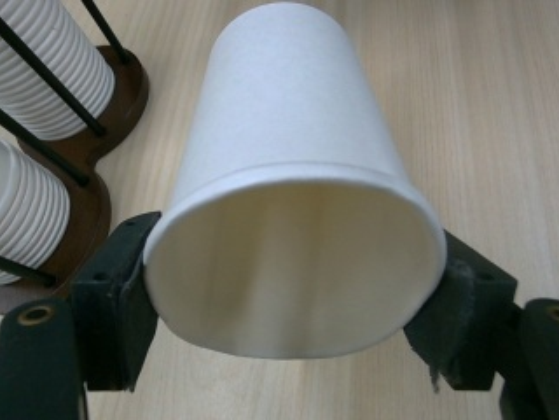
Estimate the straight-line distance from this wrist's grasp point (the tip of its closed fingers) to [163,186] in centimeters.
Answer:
13.6

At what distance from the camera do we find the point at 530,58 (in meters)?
0.22

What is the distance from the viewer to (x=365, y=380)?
0.544 feet

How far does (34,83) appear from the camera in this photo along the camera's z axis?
0.20m

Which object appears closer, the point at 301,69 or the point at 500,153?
the point at 301,69

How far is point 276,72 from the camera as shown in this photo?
7.6cm

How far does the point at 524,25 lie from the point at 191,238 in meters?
0.25

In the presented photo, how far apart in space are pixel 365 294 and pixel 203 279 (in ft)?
0.11

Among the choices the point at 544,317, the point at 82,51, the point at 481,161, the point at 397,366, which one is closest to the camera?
the point at 544,317

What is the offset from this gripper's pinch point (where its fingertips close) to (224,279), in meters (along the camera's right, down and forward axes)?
(-0.009, 0.006, -0.040)

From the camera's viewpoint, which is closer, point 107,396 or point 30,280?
point 107,396

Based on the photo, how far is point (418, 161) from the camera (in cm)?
20.5

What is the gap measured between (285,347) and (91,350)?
0.04 m

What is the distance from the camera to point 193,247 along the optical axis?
6.8 cm

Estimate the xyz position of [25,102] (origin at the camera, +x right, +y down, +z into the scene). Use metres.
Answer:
(-0.152, -0.065, 0.212)

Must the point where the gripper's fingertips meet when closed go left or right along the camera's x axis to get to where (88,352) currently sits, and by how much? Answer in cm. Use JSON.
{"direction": "left", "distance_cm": 3.4}

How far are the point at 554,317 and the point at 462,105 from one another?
0.572ft

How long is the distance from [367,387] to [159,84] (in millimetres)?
231

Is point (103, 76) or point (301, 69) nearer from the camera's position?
point (301, 69)

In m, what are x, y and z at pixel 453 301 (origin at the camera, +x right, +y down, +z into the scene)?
(0.032, 0.017, 0.073)

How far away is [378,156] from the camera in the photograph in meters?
0.07

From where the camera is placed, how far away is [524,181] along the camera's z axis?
0.629ft

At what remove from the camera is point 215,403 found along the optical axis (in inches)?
6.74

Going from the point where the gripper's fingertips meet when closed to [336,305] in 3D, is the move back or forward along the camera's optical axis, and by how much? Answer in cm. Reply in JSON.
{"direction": "back", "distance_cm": 3.5}

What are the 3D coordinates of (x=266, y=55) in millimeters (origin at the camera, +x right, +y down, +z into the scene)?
(-3, -33, 82)

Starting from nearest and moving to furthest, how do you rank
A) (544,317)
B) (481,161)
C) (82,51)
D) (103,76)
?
1. (544,317)
2. (481,161)
3. (82,51)
4. (103,76)
